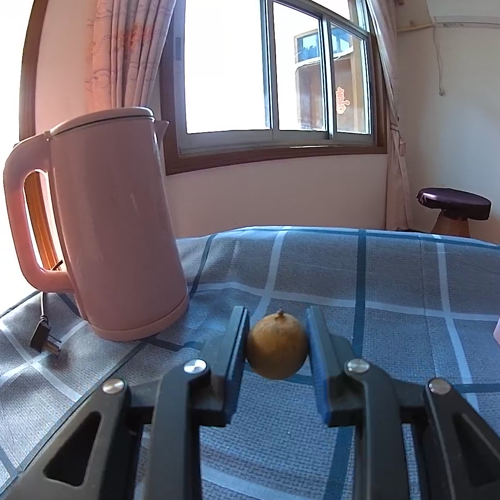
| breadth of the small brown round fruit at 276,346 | 2.6 centimetres |
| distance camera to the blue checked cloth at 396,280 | 29.3 centimetres |
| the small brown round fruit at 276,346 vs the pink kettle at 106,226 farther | the pink kettle |
